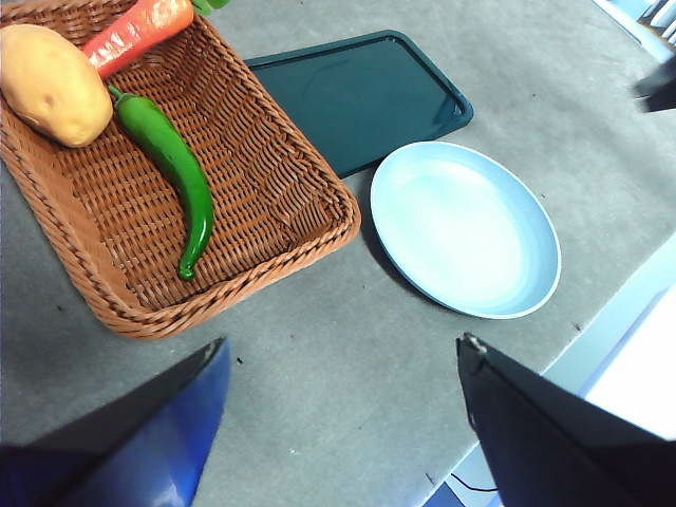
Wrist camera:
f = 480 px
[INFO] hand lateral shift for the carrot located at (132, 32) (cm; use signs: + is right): -17.2
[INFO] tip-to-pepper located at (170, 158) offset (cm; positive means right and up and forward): (-13.3, +1.2, +25.3)
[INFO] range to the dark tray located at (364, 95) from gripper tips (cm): 44.6
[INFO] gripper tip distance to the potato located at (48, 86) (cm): 31.6
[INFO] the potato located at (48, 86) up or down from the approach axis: up
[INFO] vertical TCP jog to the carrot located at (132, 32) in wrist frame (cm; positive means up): +10.3
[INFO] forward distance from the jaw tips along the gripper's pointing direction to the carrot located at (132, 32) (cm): 31.1
